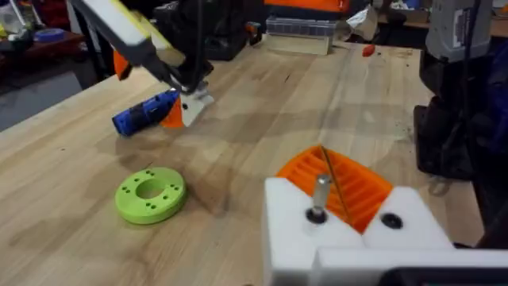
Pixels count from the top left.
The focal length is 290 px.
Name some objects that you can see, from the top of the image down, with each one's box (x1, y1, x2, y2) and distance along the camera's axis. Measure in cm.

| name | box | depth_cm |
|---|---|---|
| blue tape roll | [34, 29, 65, 43] | 135.3 |
| small red object | [363, 44, 375, 57] | 82.9 |
| green plastic ring | [115, 168, 186, 224] | 34.9 |

